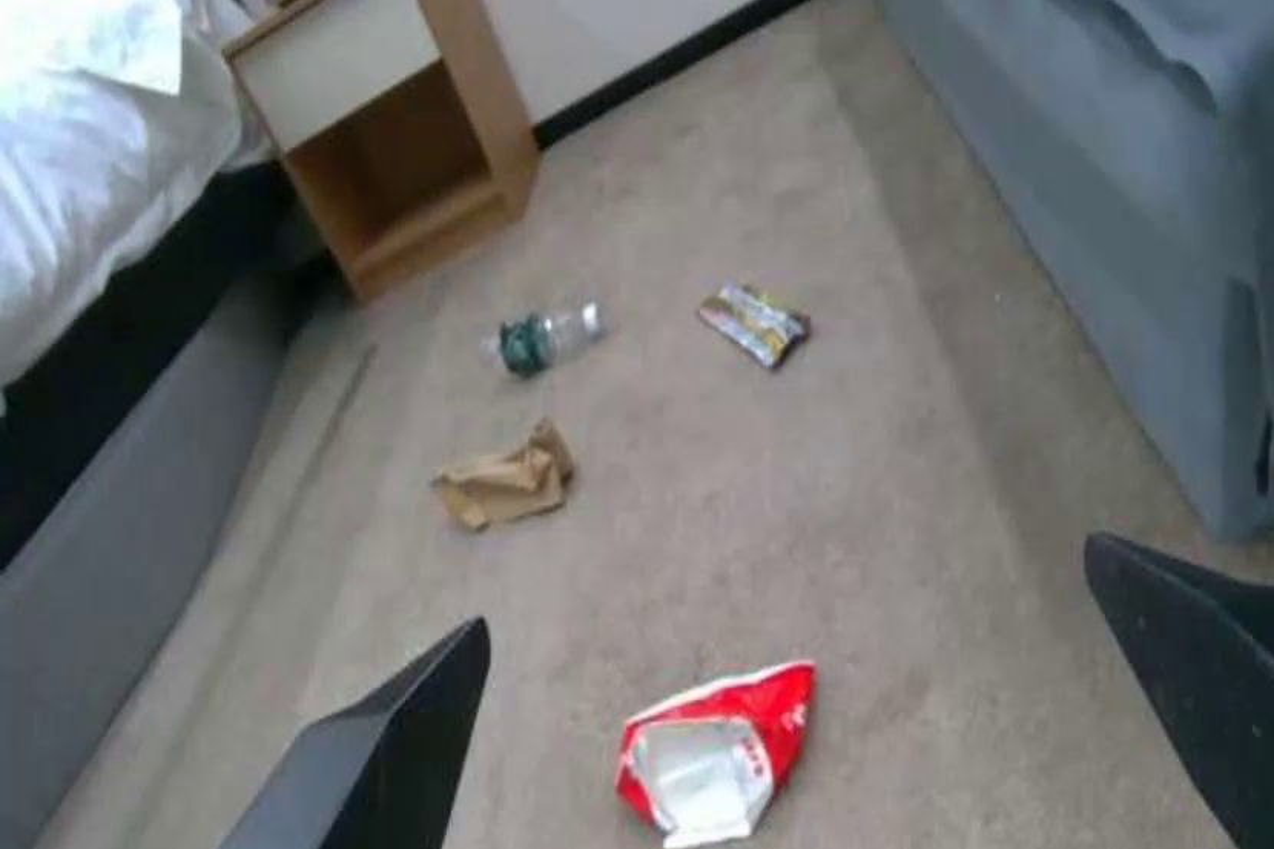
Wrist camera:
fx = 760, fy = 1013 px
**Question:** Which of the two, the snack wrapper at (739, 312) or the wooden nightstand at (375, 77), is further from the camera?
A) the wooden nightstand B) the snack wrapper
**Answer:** A

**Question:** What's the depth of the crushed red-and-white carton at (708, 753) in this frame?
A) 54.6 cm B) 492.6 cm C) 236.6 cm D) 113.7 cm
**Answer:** A

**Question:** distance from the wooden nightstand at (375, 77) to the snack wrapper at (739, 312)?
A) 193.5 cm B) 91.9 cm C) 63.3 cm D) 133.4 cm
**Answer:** B

